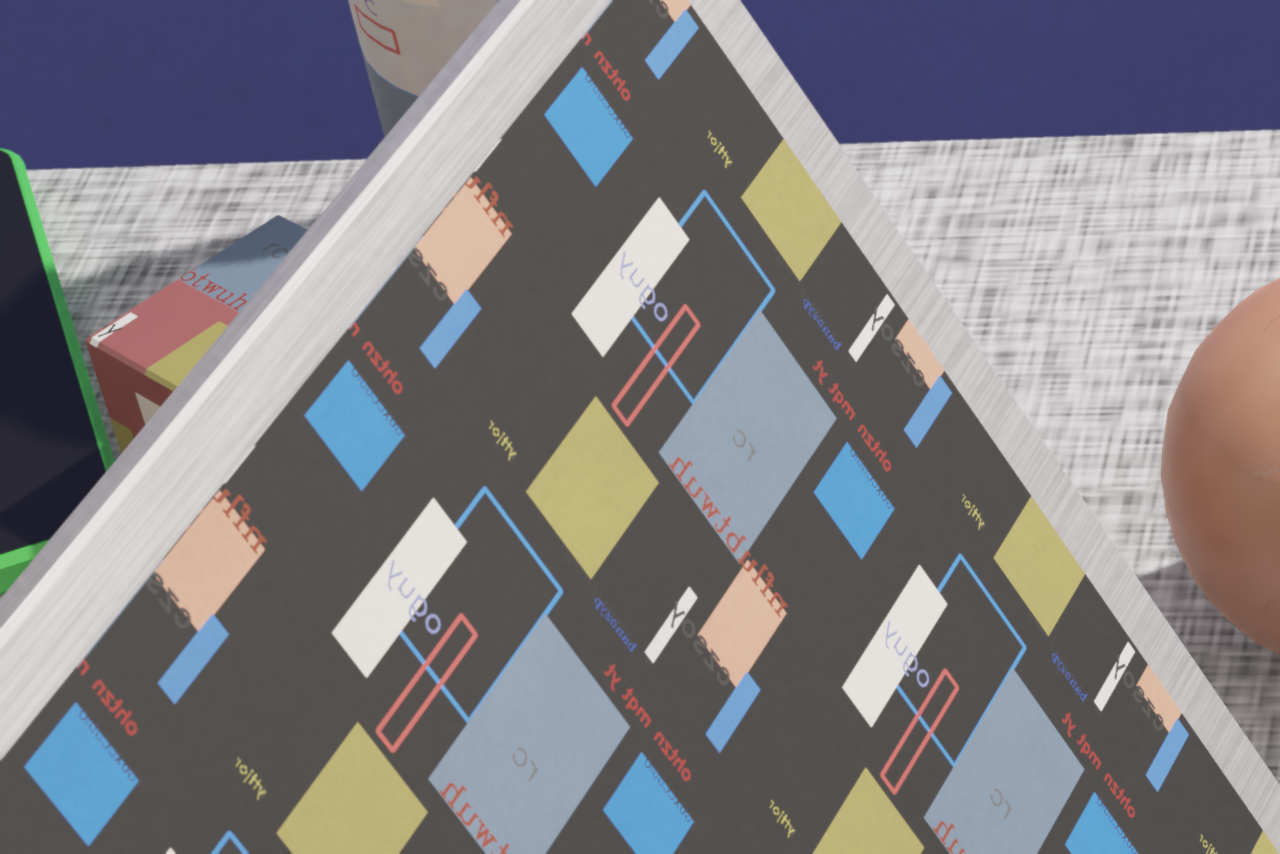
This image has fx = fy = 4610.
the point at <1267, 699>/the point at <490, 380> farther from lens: point at <1267, 699>
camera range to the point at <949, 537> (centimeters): 60.9
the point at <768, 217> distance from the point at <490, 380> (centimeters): 6.0
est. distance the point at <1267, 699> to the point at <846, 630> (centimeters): 17.0
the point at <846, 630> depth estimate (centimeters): 59.0
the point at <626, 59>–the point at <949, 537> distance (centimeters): 7.9
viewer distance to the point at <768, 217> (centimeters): 59.7
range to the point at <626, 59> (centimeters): 58.4
